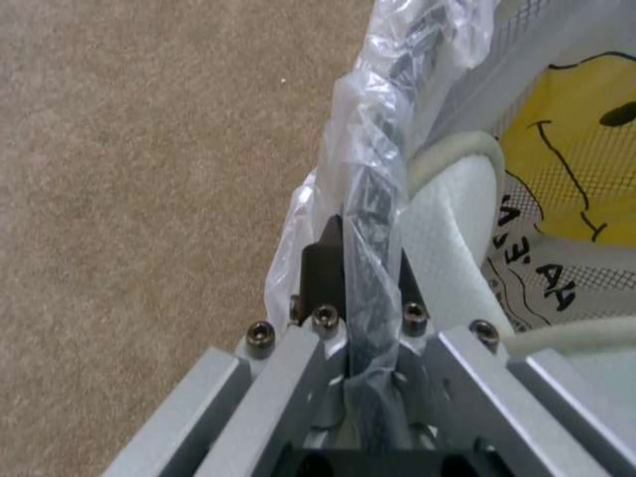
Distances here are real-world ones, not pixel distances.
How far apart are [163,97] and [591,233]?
0.419 m

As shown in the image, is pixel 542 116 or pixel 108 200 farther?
pixel 108 200

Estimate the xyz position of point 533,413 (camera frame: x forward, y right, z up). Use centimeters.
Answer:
(6.6, 4.5, -2.7)

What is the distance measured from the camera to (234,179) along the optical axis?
1.185ft

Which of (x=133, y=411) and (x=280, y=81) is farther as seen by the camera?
(x=280, y=81)

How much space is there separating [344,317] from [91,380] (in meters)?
0.287

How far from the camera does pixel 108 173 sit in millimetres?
344

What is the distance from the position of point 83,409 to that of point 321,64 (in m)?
0.382

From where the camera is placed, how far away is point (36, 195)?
327mm

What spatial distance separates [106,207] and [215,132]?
0.423 feet

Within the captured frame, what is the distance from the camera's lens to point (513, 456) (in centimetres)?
6.4

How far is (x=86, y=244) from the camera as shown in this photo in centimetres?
31.9

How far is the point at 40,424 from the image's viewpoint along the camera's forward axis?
27.0 centimetres

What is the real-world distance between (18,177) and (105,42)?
0.156 m

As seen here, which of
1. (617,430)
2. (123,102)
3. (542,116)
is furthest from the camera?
(123,102)

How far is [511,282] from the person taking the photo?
254mm

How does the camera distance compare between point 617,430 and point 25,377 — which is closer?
point 617,430

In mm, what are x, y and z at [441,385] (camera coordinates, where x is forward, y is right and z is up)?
(85, 33, -29)

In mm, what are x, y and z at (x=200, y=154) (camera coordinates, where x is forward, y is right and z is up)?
(365, -131, 74)

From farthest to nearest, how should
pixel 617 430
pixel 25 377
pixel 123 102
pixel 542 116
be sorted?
pixel 123 102 → pixel 25 377 → pixel 542 116 → pixel 617 430

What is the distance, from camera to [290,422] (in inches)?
2.84

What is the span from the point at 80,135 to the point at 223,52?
0.591 ft

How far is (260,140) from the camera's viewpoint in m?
0.381
